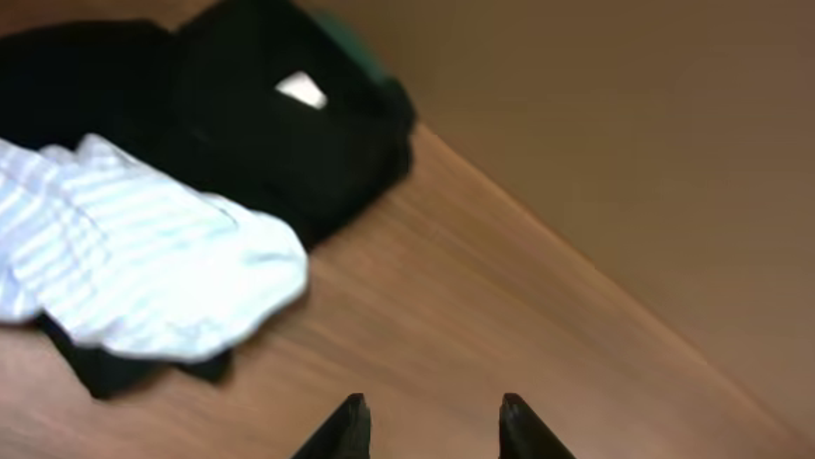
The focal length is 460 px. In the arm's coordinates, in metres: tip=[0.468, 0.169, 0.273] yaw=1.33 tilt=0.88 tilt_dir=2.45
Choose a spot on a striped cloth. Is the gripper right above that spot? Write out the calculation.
Striped cloth: pixel (155, 267)
Where the gripper would land: (256, 399)
Error right in the image ~ -0.075 m
Error up in the image ~ 0.075 m
Image right, in the arm's axes = (cos(yaw), sin(yaw)) = (cos(1.33), sin(1.33)) = (0.238, 0.971)
Image up, in the arm's axes = (-sin(yaw), cos(yaw)) = (-0.971, 0.238)
Move = error right * image right + error up * image up = -0.075 * (0.238, 0.971) + 0.075 * (-0.971, 0.238) = (-0.091, -0.055) m
New position = tip + move = (0.468, 0.169) + (-0.091, -0.055) = (0.377, 0.114) m
Length of the move = sqrt((-0.091)**2 + (-0.055)**2) = 0.106 m
Lined up (within 0.02 m)? 0.106 >= 0.02, so no
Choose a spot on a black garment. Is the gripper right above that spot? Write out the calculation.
Black garment: pixel (133, 83)
Where the gripper would land: (256, 399)
Error right in the image ~ -0.111 m
Error up in the image ~ 0.203 m
Image right, in the arm's axes = (cos(yaw), sin(yaw)) = (cos(1.33), sin(1.33)) = (0.238, 0.971)
Image up, in the arm's axes = (-sin(yaw), cos(yaw)) = (-0.971, 0.238)
Move = error right * image right + error up * image up = -0.111 * (0.238, 0.971) + 0.203 * (-0.971, 0.238) = (-0.224, -0.059) m
New position = tip + move = (0.468, 0.169) + (-0.224, -0.059) = (0.244, 0.110) m
Length of the move = sqrt((-0.224)**2 + (-0.059)**2) = 0.232 m
Lined up (within 0.02 m)? 0.232 >= 0.02, so no
